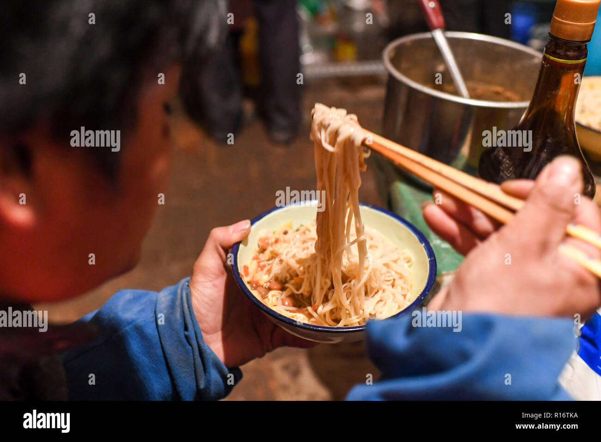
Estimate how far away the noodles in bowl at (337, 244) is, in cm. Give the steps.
Opposite edges: (322, 104), (322, 326)
True size ≈ 21.7 cm
Size in pixels = 326 − 104 = 222 px
Focal length ≈ 590 px
Distance = focal length × true size / size in pixels = 590 × 21.7 / 222 = 57.7 cm
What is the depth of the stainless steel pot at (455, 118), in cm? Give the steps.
Opposite edges: (382, 62), (541, 62)
True size ≈ 19.0 cm
Size in pixels = 541 − 382 = 159 px
Distance = focal length × true size / size in pixels = 590 × 19.0 / 159 = 70.5 cm
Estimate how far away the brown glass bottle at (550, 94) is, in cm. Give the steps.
Opposite edges: (593, 0), (590, 198)
True size ≈ 18.0 cm
Size in pixels = √((593 − 590)² + (198 − 0)²) = 198 px
Distance = focal length × true size / size in pixels = 590 × 18.0 / 198 = 53.6 cm
